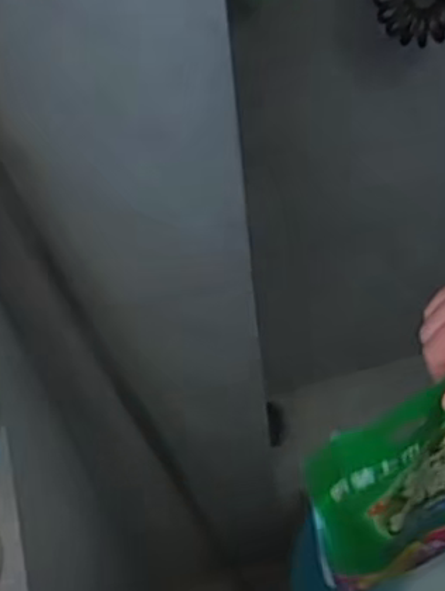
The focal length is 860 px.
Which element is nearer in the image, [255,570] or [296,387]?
[255,570]

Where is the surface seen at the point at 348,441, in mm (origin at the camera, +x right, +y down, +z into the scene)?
(75, 87, 501)

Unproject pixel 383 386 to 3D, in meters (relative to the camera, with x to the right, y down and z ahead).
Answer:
(0.329, 0.185, 1.717)

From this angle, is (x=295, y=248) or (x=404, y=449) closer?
(x=404, y=449)

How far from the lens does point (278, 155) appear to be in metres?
1.280

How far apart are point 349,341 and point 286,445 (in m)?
0.234

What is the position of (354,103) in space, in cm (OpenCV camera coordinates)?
(19.2, -27.8, 124.3)

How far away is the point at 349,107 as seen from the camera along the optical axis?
4.095ft

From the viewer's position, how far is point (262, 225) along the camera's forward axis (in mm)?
1375

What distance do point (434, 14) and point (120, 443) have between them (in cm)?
65.4

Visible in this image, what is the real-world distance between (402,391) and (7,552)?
4.028 ft

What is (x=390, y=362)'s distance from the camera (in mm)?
1714

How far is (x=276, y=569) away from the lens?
140.9 centimetres

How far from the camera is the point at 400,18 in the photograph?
1049mm

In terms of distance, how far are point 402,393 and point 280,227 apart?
525mm

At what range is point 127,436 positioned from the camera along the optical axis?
1.057 m

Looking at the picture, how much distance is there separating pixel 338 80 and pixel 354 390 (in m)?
0.709

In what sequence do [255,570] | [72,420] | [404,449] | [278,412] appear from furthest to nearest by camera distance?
1. [278,412]
2. [255,570]
3. [72,420]
4. [404,449]

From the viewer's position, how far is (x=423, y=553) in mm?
700

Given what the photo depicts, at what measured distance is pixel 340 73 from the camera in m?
1.191

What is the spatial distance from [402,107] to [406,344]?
21.60 inches

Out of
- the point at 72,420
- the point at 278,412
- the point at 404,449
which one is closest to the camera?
the point at 404,449

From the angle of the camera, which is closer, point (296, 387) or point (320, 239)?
point (320, 239)
